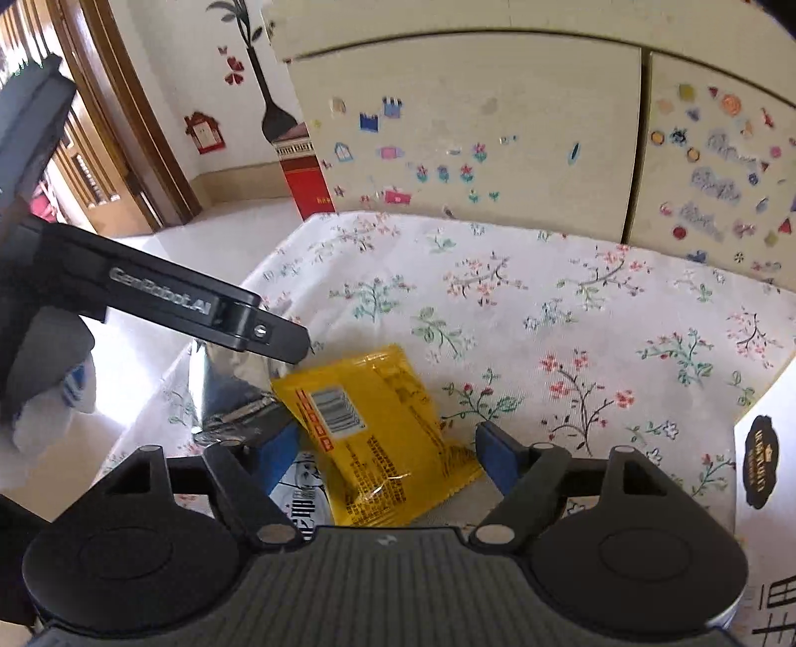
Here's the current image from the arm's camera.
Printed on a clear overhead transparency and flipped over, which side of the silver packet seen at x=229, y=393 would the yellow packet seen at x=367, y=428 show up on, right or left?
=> left
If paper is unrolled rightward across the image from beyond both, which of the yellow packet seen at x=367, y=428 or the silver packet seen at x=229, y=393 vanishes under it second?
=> the yellow packet
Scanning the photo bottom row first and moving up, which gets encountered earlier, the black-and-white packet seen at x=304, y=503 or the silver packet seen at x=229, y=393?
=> the black-and-white packet
